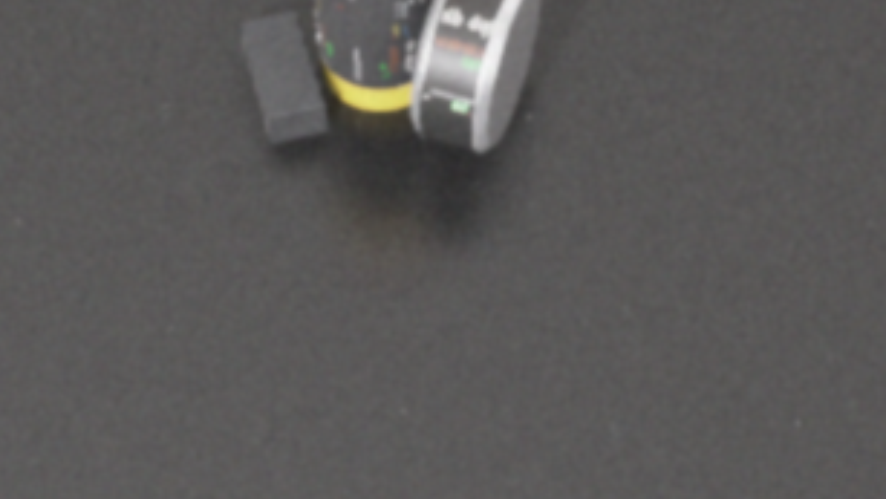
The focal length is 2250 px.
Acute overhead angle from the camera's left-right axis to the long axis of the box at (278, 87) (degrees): 74°
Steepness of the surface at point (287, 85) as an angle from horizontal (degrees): 0°
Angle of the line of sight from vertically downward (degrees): 32°
